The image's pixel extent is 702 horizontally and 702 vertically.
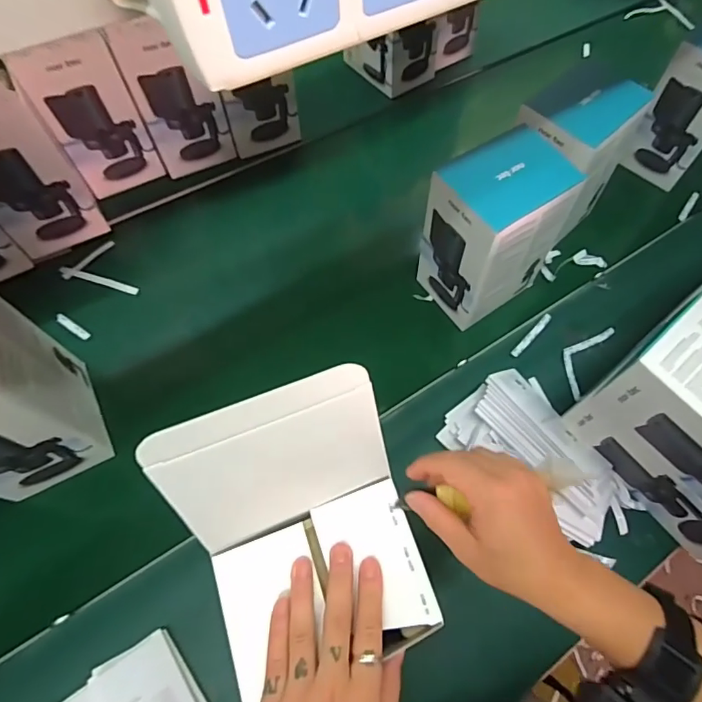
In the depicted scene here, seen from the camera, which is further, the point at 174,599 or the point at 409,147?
the point at 409,147

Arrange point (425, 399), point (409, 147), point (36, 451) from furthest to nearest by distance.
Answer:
point (409, 147)
point (425, 399)
point (36, 451)

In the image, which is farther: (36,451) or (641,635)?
(36,451)

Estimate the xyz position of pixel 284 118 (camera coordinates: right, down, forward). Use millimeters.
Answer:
(-107, -396, 840)

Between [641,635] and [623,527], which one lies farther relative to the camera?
[623,527]

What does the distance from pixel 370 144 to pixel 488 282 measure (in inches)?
20.54

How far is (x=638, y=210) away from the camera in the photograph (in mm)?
932

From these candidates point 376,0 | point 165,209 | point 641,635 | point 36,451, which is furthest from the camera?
point 165,209

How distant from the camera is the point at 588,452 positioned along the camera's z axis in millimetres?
599

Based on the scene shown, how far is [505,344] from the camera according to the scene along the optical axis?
0.712 metres

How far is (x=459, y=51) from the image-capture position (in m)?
0.936

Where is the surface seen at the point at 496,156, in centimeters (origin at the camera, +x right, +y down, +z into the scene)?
(17.4, -23.0, 55.6)

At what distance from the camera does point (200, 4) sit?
0.124 metres

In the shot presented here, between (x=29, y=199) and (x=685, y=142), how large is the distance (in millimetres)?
998

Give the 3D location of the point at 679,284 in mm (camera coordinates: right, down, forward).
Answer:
(527, -107, 724)

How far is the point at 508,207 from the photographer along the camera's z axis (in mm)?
536

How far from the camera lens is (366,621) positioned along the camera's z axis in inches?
13.96

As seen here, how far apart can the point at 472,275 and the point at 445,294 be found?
0.306 ft

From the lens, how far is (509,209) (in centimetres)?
53.4

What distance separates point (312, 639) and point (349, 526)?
0.259ft

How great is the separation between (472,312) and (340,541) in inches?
15.50

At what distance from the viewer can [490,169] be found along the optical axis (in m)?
0.550

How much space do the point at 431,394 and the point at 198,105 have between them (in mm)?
562
